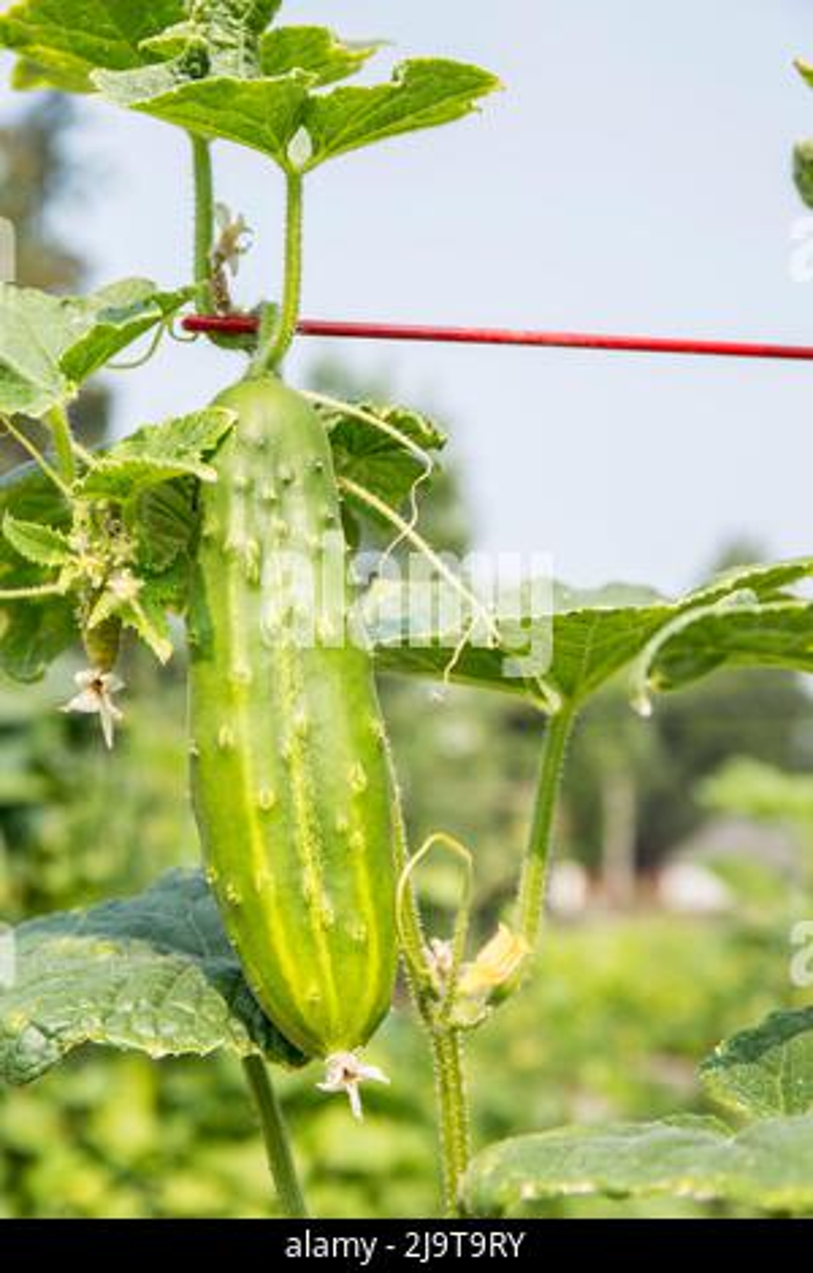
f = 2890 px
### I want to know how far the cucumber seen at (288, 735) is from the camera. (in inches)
22.7

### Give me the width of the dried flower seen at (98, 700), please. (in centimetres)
1.3

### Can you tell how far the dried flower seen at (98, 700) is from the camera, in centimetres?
59.0

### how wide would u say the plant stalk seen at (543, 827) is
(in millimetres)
5

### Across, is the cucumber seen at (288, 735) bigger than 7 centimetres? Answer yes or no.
No.

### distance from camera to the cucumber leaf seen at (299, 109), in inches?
22.9

